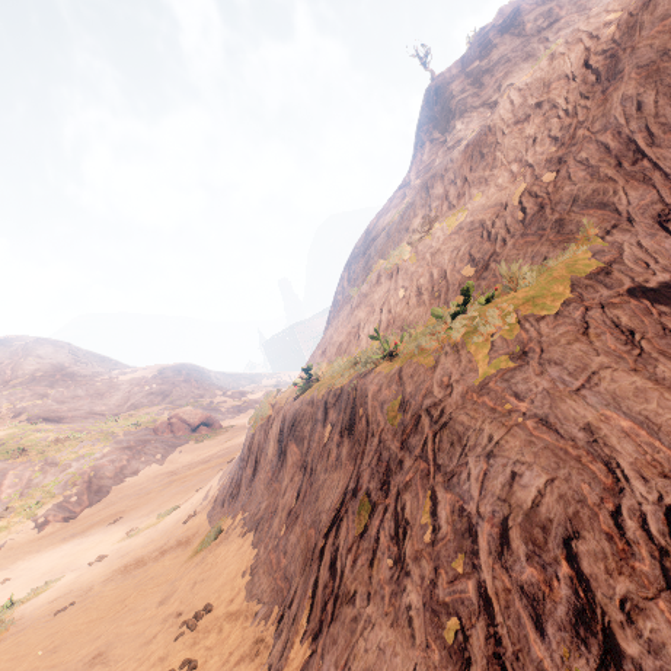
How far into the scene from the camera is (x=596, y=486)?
141 inches

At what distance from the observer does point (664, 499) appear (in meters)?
3.42

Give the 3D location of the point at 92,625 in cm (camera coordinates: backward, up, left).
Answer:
(-997, -548, 463)

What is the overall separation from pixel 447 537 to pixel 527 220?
651 cm

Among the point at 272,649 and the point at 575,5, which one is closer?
the point at 272,649

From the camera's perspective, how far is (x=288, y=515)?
7.98 meters

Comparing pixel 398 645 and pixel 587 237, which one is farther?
pixel 587 237

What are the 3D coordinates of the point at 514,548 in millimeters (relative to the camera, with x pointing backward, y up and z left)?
(-3581, -1552, -1342)

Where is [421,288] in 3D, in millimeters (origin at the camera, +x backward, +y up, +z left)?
(-10759, 1133, -2042)

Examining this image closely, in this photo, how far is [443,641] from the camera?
3.52 metres

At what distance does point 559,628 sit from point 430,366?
3.07 m

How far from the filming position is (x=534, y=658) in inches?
125

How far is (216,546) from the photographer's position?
9990mm

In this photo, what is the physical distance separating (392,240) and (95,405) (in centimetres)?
4849

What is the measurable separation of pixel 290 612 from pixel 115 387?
198ft

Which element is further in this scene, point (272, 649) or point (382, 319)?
point (382, 319)

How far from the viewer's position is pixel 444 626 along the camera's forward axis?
3.58m

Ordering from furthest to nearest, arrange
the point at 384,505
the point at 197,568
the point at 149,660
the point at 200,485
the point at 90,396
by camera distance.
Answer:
the point at 90,396, the point at 200,485, the point at 197,568, the point at 149,660, the point at 384,505

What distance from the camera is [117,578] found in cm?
1238

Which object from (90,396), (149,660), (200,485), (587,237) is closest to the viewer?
(587,237)

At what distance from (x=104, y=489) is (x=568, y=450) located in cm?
3171

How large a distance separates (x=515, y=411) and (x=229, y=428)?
131 feet

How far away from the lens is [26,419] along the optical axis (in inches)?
1903
